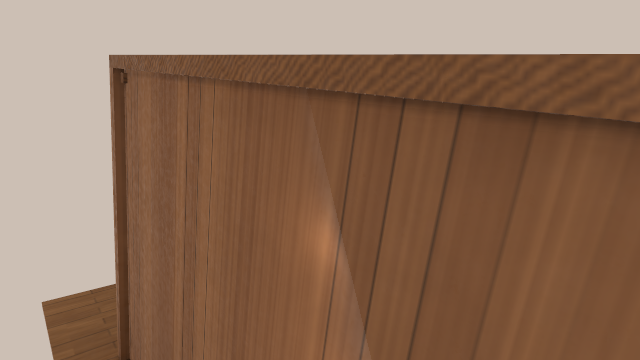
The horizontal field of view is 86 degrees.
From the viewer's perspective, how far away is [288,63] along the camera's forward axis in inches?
45.24

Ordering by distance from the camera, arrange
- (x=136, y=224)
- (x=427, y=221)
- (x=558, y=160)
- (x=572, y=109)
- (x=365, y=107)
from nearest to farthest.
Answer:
(x=572, y=109)
(x=558, y=160)
(x=427, y=221)
(x=365, y=107)
(x=136, y=224)

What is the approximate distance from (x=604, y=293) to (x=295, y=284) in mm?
967

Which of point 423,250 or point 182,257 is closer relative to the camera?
point 423,250

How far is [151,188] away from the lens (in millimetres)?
2573

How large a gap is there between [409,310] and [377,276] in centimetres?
13.1

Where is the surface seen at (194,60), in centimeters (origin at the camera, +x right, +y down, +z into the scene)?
(-61.0, -58.1, 167.4)

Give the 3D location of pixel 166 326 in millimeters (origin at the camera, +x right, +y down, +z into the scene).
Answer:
(-1147, 1094, 2574)

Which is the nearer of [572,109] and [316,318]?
[572,109]

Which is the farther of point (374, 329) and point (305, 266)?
point (305, 266)

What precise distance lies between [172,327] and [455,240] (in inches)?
91.54

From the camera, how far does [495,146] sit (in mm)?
767

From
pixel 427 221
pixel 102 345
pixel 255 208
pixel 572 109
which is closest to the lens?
pixel 572 109

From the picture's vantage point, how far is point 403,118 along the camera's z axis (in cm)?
93.4

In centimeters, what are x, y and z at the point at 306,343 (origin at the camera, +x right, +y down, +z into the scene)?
(-5.2, 63.2, 133.1)

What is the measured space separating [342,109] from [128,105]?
2434 mm

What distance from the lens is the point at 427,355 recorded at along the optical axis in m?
0.938

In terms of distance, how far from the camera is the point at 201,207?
6.376 ft

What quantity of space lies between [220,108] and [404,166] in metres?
1.080

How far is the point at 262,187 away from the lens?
1.469m

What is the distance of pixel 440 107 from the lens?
0.854 meters

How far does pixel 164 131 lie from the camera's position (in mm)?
2277

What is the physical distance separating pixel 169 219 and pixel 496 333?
6.914 ft
